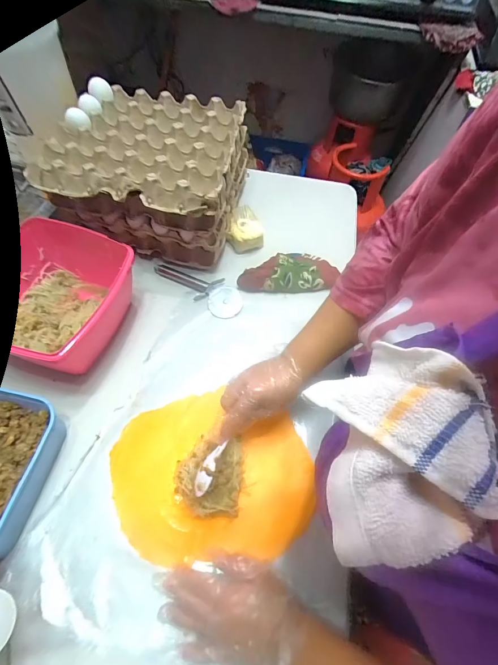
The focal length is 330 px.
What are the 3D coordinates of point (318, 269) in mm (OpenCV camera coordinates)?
(131, -117, 614)

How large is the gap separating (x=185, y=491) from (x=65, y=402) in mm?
229

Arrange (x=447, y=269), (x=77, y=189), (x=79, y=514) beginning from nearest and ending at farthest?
(x=447, y=269) → (x=79, y=514) → (x=77, y=189)

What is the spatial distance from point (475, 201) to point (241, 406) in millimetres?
301

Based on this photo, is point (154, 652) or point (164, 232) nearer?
point (154, 652)

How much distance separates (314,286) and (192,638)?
0.520 m

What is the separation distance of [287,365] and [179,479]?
20.9cm

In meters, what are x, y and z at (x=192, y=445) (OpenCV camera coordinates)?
(-0.082, 0.162, 0.471)

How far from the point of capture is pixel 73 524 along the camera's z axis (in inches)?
16.20

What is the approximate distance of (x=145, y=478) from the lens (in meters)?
0.447

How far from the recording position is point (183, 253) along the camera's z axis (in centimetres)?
62.1

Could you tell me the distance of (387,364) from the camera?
0.196 meters

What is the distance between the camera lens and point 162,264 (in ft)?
2.040

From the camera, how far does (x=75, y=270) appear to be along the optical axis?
582 millimetres

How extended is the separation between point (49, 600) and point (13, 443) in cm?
18.9

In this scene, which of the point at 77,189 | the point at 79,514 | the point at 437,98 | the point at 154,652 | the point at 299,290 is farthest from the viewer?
the point at 437,98

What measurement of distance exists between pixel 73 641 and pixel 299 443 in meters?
0.336

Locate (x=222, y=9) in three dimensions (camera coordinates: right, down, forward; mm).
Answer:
(-77, -945, 959)

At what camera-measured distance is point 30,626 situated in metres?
0.359

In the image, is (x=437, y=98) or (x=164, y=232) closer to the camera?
(x=164, y=232)

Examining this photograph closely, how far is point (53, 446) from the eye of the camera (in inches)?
17.92

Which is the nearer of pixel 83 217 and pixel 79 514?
pixel 79 514

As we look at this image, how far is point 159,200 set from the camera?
0.485 m
